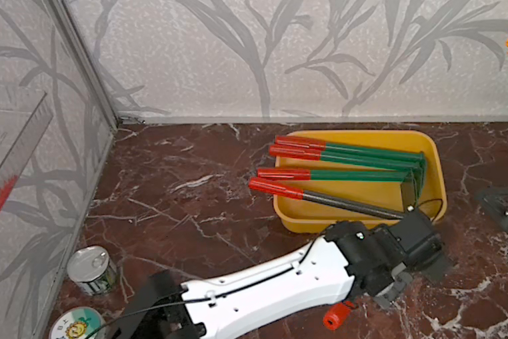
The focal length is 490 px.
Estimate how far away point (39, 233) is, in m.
0.974
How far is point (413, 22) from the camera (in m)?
1.070
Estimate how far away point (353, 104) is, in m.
1.243
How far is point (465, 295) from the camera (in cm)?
94.3
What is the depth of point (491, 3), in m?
1.042
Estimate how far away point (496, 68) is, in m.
1.169
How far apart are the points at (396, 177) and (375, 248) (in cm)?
54.6
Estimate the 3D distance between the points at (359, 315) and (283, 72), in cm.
58.5
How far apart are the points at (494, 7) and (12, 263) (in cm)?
107.1
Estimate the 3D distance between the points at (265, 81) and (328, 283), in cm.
75.3
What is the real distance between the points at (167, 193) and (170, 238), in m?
0.121
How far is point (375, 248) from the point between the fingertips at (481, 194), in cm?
24.7
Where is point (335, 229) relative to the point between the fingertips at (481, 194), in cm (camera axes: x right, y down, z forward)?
-22.3, 3.1, -16.1
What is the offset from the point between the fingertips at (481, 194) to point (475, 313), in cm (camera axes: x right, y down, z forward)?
4.7, 23.4, 18.5
